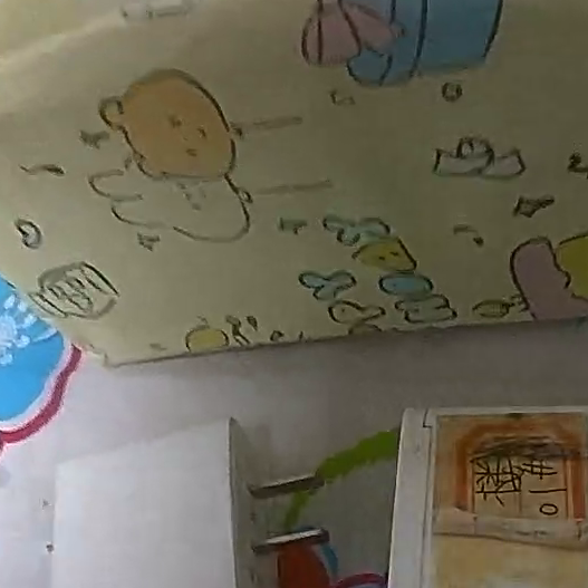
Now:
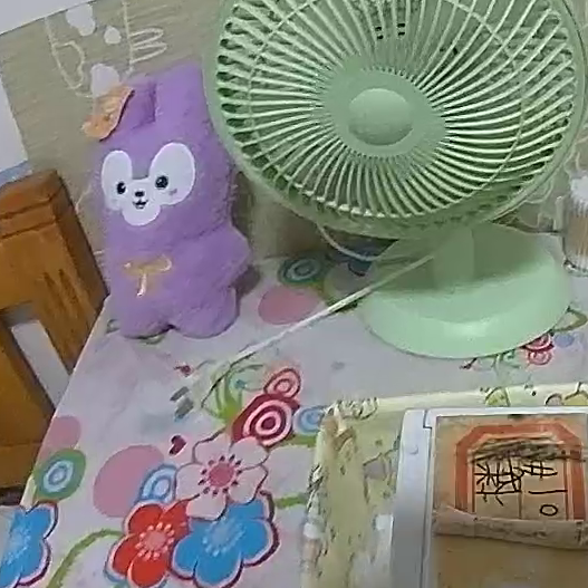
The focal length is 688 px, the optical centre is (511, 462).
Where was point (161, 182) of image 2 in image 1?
out of view
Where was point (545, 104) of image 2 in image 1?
out of view
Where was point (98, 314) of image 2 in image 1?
out of view
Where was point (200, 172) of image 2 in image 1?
out of view
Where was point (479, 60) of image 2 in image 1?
out of view
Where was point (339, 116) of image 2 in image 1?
out of view
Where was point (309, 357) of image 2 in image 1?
out of view
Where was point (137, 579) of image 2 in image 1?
out of view
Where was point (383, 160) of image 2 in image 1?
out of view
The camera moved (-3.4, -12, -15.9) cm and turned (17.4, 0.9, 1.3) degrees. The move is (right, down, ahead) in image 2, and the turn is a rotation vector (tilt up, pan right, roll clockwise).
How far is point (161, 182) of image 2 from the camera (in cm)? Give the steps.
In image 1: out of view, so can't triangulate
Estimated depth ≈ 45.3 cm
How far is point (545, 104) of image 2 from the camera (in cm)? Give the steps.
In image 1: out of view, so can't triangulate
Estimated depth ≈ 33.9 cm
